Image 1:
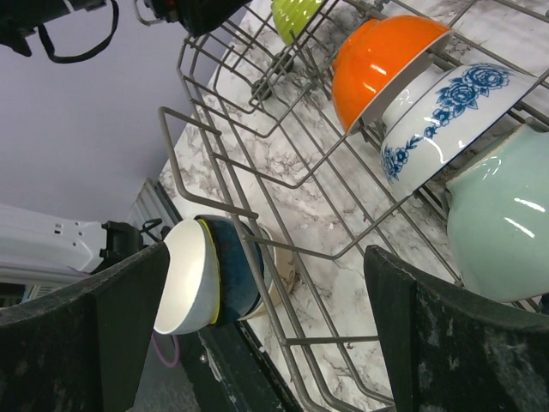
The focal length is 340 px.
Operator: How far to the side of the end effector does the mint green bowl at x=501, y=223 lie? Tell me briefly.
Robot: Roughly 12.0 cm right for the mint green bowl at x=501, y=223.
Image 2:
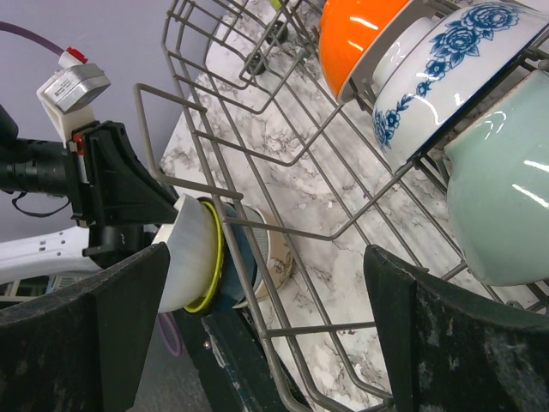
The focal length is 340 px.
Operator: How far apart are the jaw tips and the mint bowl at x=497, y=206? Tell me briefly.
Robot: About 10.5 cm.
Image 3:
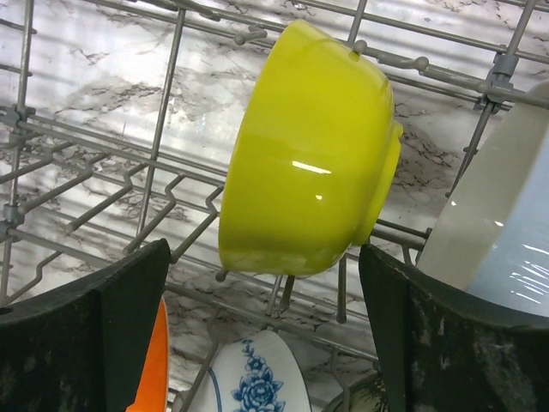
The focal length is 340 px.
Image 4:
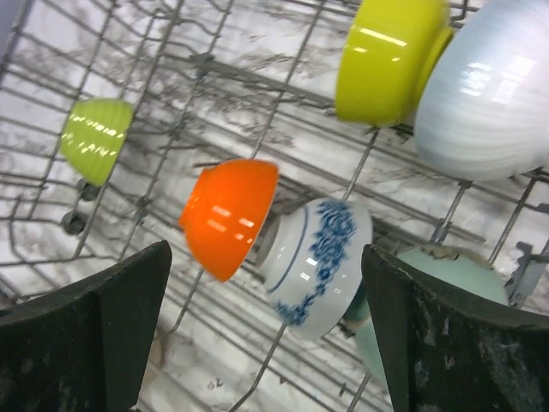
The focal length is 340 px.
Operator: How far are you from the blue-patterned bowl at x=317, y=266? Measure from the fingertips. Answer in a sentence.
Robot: I'd put it at 8.7 cm.
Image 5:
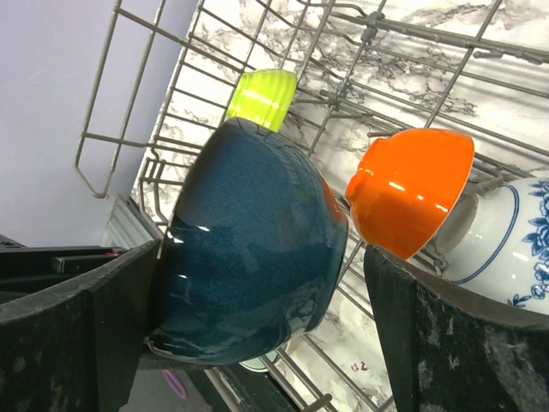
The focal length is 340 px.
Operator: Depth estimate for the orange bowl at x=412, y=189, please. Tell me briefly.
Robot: Around 23.0 cm.
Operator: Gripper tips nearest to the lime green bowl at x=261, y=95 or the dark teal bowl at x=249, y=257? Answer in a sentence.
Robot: It's the dark teal bowl that's closer.
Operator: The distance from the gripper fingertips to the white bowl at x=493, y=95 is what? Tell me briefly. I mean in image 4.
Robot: roughly 14.9 cm
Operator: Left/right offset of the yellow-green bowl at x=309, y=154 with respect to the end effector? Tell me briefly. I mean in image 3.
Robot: For the yellow-green bowl at x=309, y=154: 1.6 cm right.
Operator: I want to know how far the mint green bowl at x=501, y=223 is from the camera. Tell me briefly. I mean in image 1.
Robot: Roughly 16.9 cm from the viewpoint.
